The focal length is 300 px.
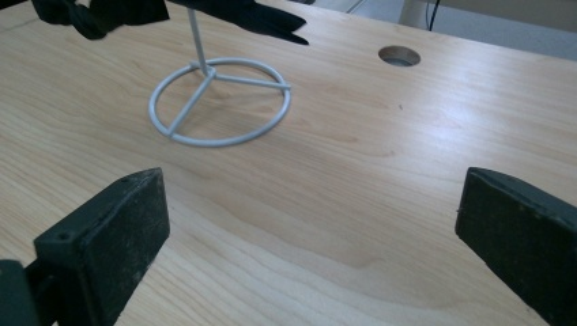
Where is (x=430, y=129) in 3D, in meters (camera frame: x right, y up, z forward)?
(0.129, 0.031, 0.264)

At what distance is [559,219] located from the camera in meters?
0.062

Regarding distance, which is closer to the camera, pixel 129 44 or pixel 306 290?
pixel 306 290

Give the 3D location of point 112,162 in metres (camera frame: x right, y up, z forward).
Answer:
(-0.141, 0.001, 0.237)

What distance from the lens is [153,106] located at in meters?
0.278

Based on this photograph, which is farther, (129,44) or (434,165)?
(129,44)

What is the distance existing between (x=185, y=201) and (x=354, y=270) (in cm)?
12.6

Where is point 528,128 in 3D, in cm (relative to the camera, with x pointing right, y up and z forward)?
(21.9, 3.2, 26.5)

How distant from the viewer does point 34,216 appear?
0.206 m

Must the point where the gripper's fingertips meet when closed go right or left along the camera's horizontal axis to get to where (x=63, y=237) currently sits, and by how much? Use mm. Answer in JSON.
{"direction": "left", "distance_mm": 52}

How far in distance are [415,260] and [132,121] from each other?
257 mm

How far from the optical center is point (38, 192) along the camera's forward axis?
21.9 cm

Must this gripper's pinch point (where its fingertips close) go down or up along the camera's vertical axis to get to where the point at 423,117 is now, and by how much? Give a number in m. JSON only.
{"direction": "up", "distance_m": 0.051}

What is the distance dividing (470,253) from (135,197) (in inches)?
7.89

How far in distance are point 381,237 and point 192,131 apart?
0.178 meters

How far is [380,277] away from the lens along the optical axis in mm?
180

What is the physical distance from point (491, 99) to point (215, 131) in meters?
0.272

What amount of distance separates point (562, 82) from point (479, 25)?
5.365ft

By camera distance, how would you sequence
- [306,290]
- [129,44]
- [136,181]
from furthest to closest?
1. [129,44]
2. [306,290]
3. [136,181]

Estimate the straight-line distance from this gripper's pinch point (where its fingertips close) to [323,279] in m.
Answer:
0.092

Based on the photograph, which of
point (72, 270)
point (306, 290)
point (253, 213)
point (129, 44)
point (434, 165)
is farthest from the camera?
point (129, 44)

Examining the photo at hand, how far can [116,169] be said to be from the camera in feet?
0.764

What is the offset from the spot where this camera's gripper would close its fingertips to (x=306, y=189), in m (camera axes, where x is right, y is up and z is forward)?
(0.006, -0.011, 0.110)

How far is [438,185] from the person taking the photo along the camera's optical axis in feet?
0.735

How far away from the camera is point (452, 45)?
1.192ft

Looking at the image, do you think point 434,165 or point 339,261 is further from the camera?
point 434,165

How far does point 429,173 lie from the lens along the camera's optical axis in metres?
0.232
